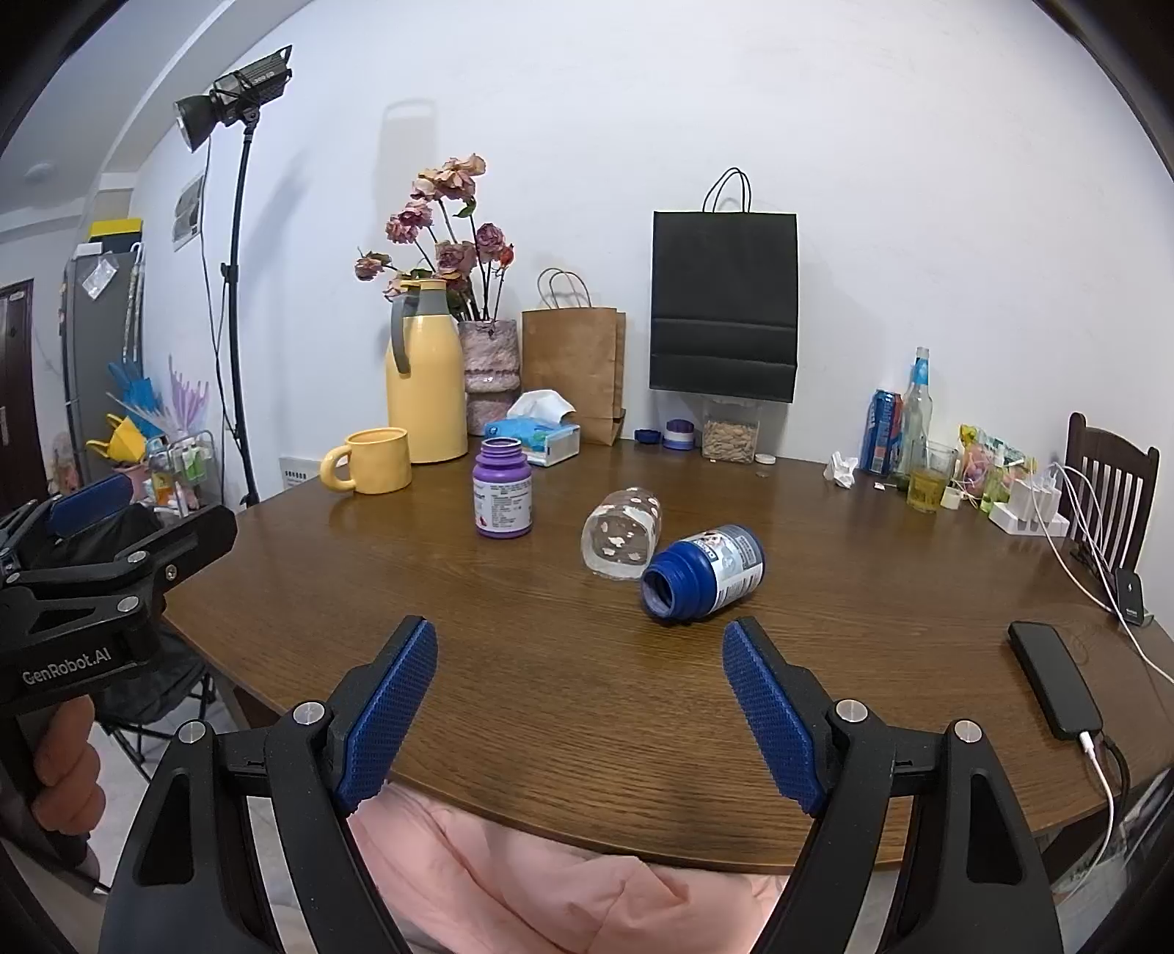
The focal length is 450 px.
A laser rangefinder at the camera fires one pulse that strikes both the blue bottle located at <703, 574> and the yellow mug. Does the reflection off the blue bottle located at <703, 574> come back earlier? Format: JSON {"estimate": "yes"}
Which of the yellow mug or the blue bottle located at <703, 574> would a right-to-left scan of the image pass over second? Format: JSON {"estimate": "the yellow mug"}
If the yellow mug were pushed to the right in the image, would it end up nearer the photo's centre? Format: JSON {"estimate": "yes"}
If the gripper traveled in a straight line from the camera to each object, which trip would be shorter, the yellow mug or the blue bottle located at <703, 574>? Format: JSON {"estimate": "the blue bottle"}
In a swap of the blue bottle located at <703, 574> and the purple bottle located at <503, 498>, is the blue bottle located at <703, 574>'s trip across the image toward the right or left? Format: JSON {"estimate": "left"}
